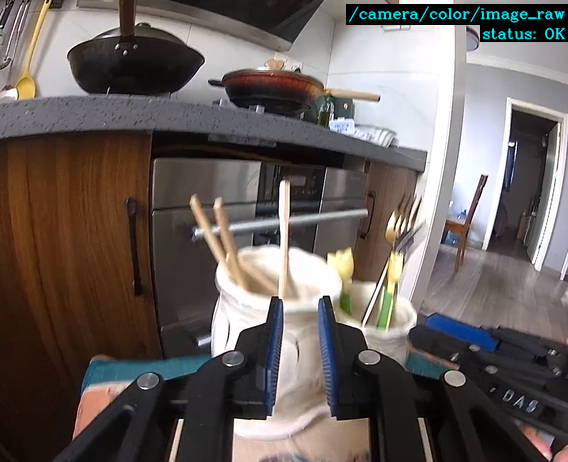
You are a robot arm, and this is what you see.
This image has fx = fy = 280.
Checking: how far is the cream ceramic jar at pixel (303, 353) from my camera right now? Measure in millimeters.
159 mm.
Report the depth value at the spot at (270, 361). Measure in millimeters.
78 mm.
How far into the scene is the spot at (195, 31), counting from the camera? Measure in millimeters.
789 mm.
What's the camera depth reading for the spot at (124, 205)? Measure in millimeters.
343 mm.
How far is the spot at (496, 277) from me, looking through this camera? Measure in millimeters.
2032 mm.
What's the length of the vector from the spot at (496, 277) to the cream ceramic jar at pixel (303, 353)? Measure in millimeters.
2767 mm.
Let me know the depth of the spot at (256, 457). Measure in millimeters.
174 mm.
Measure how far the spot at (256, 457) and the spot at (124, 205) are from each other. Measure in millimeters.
346 mm.
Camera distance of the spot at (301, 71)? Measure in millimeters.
1180 mm.
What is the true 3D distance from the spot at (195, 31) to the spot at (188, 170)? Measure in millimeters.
773 mm.
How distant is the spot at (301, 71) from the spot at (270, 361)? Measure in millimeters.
1371 mm.
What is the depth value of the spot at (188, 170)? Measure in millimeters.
402 mm.
